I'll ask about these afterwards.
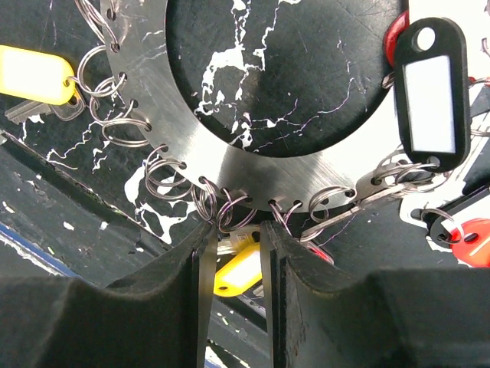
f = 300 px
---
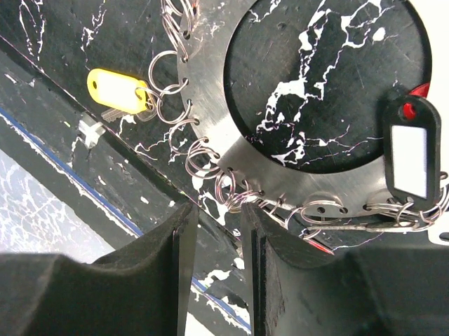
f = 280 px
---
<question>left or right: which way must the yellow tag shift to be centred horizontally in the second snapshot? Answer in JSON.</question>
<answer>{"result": "right"}</answer>
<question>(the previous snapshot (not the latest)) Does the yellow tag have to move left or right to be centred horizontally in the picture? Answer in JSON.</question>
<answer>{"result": "right"}</answer>
